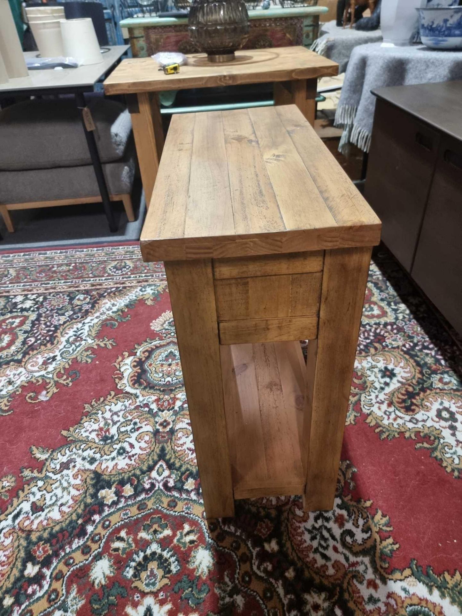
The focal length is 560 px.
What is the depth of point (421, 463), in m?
1.636
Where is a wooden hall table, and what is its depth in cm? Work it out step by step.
Pixel: (261, 296)
Edge pixels: (246, 111), (277, 493)
Apparent size = sqrt((277 - 246)^2 + (493 - 111)^2) = 383 px
Actual size: about 86.6 cm
Depth = focal length * actual size / apparent size = 560 * 86.6 / 383 = 126.6 cm
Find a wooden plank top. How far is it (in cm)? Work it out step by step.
Pixel: (250, 190)
Edge pixels: (156, 186), (364, 201)
Apparent size = sqrt((364 - 156)^2 + (201 - 186)^2) = 209 px
Actual size: about 46.4 cm
Depth = focal length * actual size / apparent size = 560 * 46.4 / 209 = 124.3 cm
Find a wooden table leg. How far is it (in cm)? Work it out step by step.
Pixel: (333, 369)
Edge pixels: (315, 510), (348, 249)
Apparent size = sqrt((348 - 315)^2 + (510 - 249)^2) = 263 px
Actual size: about 59.8 cm
Depth = focal length * actual size / apparent size = 560 * 59.8 / 263 = 127.3 cm
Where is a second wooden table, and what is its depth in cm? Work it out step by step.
Pixel: (209, 74)
Edge pixels: (130, 109), (335, 63)
Apparent size = sqrt((335 - 130)^2 + (109 - 63)^2) = 210 px
Actual size: about 89.7 cm
Depth = focal length * actual size / apparent size = 560 * 89.7 / 210 = 239.2 cm
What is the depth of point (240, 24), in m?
2.398
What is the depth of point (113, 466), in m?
1.687
